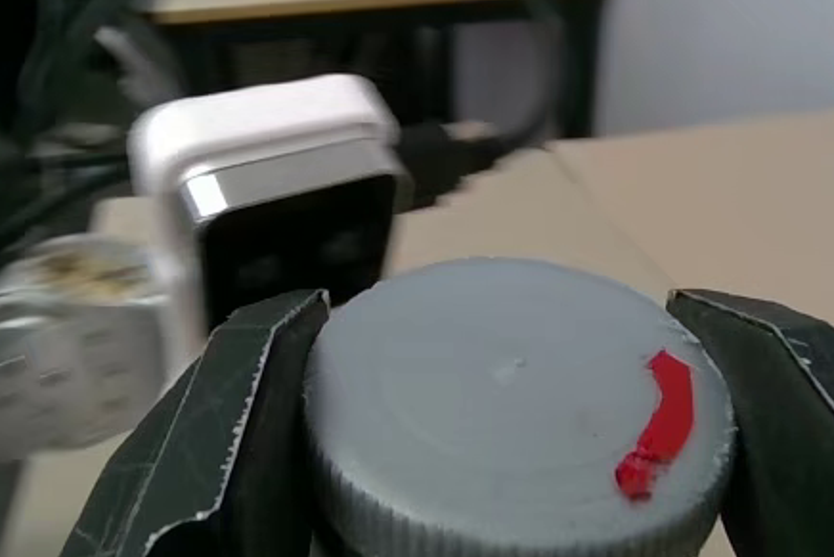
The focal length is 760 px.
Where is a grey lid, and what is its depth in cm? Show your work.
Pixel: (481, 399)
Edges: (310, 435), (731, 435)
Size in pixels = 731 - 310 = 421 px
Physical size ≈ 4.1 cm
Distance = focal length × physical size / size in pixels = 760 × 4.1 / 421 = 7.4 cm
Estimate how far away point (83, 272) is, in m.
0.229
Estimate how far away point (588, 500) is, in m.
0.068
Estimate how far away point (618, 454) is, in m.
0.071
